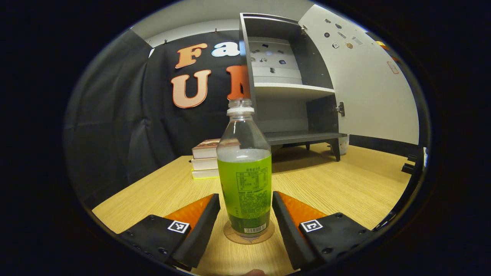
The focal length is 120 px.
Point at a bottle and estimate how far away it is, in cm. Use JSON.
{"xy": [243, 148], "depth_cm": 11.2}
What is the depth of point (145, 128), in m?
0.681
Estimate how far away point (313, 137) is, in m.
0.361
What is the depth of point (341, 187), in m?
0.231
